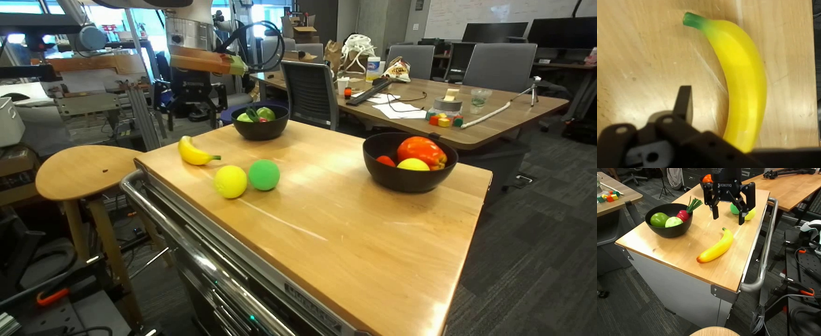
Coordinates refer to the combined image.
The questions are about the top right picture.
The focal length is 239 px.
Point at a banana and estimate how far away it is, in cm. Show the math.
Pixel: (744, 80)
Edge pixels: (715, 20), (756, 139)
Size in pixels = √((756 − 715)² + (139 − 20)²) = 126 px
Physical size ≈ 12.5 cm
Depth = focal length × physical size ÷ size in pixels = 239 × 12.5 ÷ 126 = 23.7 cm
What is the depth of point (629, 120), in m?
0.233
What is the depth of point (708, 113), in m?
0.246
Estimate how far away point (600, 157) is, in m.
0.087
